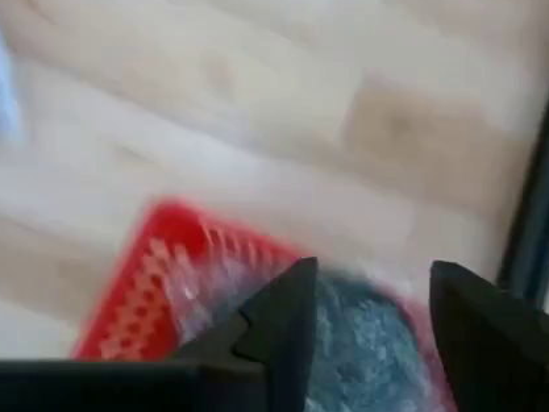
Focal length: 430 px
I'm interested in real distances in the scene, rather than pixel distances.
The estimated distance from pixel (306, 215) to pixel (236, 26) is 11.1 cm.
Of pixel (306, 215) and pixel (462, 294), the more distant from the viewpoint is pixel (306, 215).
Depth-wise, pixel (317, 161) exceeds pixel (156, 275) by 5.8 cm.
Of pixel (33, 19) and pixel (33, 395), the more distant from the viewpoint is pixel (33, 19).
